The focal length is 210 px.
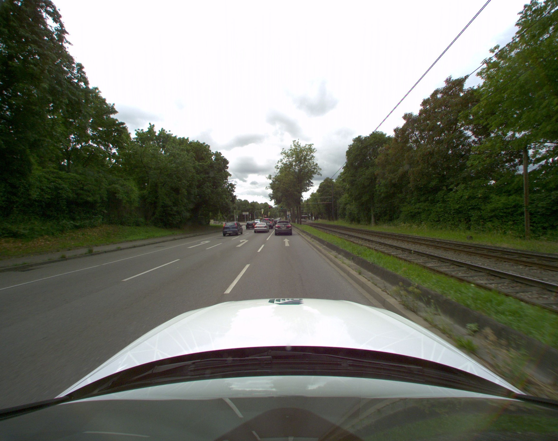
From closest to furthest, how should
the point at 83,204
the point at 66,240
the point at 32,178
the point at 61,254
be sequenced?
the point at 61,254, the point at 32,178, the point at 66,240, the point at 83,204

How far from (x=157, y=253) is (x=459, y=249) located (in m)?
14.9

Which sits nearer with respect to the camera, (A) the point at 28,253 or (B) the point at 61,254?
(B) the point at 61,254

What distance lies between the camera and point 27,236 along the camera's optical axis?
12.0 metres

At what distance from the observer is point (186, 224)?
32308 mm

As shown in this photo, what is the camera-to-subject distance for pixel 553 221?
11.0 metres

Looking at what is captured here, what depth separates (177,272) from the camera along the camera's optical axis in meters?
6.35

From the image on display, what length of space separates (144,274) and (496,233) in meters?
17.6

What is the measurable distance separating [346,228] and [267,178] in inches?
659

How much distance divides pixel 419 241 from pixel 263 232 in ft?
60.1

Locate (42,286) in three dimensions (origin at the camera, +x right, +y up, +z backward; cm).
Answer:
(-613, -168, -532)

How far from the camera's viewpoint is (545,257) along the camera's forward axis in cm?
766

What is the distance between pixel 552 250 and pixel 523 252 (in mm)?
803

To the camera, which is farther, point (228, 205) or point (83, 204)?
point (228, 205)

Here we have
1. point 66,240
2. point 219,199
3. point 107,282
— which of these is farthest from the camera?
point 219,199

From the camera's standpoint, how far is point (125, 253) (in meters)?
11.5

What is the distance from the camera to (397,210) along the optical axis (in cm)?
2874

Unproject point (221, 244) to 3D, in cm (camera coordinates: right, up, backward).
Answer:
(-418, -167, -1424)

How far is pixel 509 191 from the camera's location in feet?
46.2

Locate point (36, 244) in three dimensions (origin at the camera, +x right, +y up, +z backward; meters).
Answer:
(-14.17, -1.43, -12.01)

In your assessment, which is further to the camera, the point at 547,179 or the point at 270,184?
the point at 270,184

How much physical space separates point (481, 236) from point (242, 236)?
711 inches

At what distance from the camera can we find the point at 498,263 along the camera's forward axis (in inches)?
286
